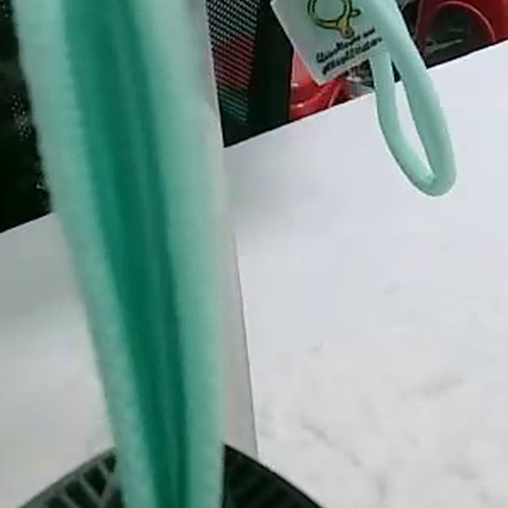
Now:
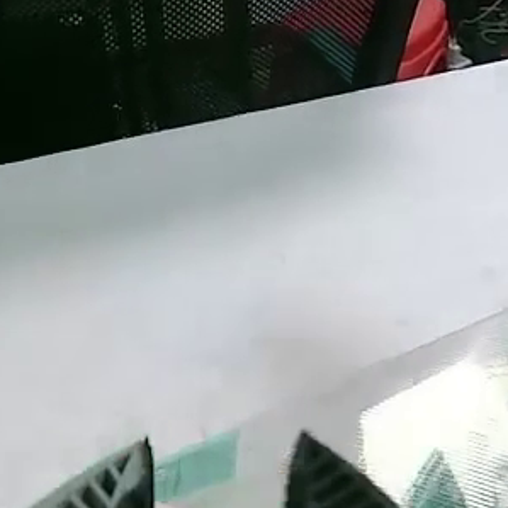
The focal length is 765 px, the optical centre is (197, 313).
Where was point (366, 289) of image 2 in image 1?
[291, 323]
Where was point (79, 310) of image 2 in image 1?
[17, 391]
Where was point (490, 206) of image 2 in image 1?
[394, 225]
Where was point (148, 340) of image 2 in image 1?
[89, 409]
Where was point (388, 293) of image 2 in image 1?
[312, 323]
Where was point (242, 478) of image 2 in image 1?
out of view
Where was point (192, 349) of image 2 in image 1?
hidden
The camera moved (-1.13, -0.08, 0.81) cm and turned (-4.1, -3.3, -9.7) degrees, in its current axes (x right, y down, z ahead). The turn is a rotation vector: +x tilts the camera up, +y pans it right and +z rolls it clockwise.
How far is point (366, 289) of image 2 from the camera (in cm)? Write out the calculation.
Same point in image 1: (291, 323)
Lens distortion: small
Corrected for the turn = (291, 323) rotated by (4.1, 3.3, 9.7) degrees = (338, 288)
Shift in x = 338 - 366 = -28 px
Pixels from centre = 338 - 197 = 141 px
Depth = (focal length * move right - pixels from centre * move ahead) / shift = (765 * (-1.13) - 141 * 0.81) / (-28) = (-864.45 - 114.21) / (-28) = -978.66 / (-28) = 35.0 cm
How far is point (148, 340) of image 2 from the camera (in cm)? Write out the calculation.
Same point in image 1: (89, 409)
Lens distortion: small
Corrected for the turn = (89, 409) rotated by (4.1, 3.3, 9.7) degrees = (124, 338)
Shift in x = 124 - 148 = -24 px
Pixels from centre = 124 - 197 = -73 px
Depth = (focal length * move right - pixels from centre * move ahead) / shift = (765 * (-1.13) - (-73) * 0.81) / (-24) = (-864.45 - (-59.13)) / (-24) = -805.32 / (-24) = 33.6 cm
